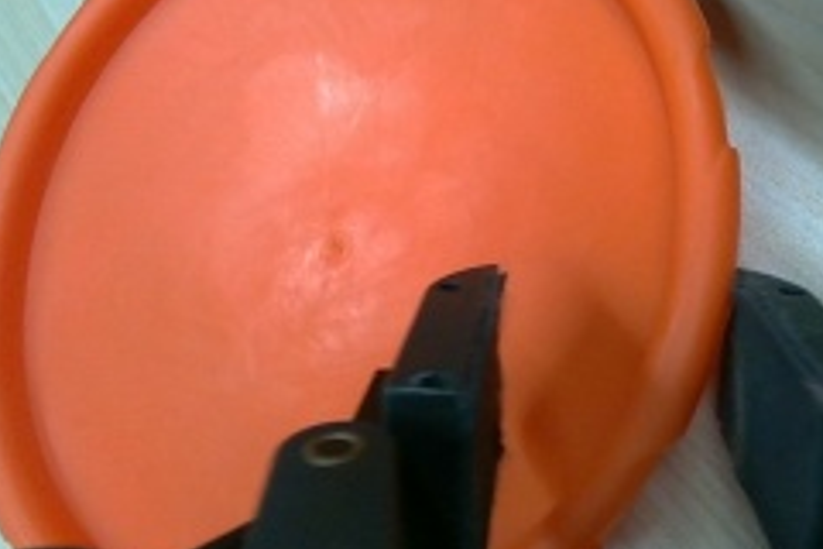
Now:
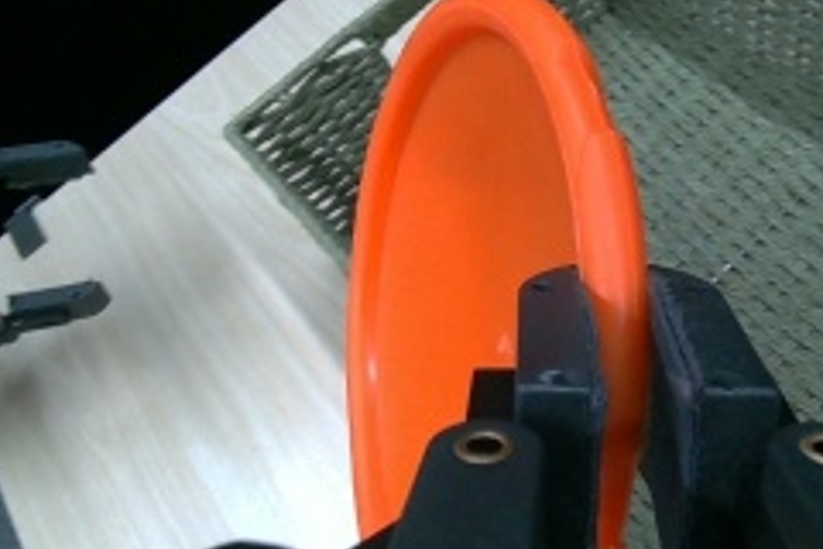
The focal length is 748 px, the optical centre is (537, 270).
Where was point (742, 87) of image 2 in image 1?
out of view
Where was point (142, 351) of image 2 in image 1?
out of view
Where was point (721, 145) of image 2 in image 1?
out of view
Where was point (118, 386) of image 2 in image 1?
out of view
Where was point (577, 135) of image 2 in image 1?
moved
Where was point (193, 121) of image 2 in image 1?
out of view
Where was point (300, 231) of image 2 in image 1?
out of view
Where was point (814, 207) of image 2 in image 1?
out of view
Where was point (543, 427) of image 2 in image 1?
on the gripper
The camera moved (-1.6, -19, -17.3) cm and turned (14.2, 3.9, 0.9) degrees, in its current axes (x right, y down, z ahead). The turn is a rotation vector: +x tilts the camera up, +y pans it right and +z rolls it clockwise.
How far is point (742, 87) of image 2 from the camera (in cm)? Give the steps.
Match in image 1: out of view, so can't triangulate
Depth ≈ 43.0 cm
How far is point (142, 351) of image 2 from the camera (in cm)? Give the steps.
Match in image 1: out of view, so can't triangulate
Depth ≈ 47.2 cm
